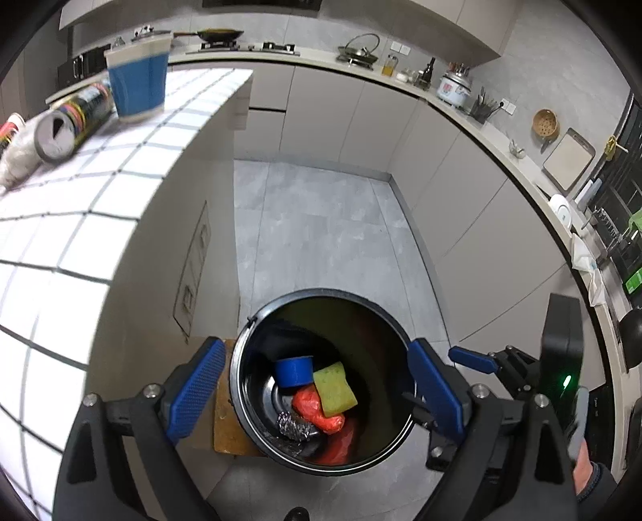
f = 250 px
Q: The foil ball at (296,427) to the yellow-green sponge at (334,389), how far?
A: 11.1 cm
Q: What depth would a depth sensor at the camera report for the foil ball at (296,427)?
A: 41.3 cm
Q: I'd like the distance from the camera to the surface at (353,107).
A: 130.6 cm
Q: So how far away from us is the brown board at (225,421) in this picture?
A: 40.9 cm
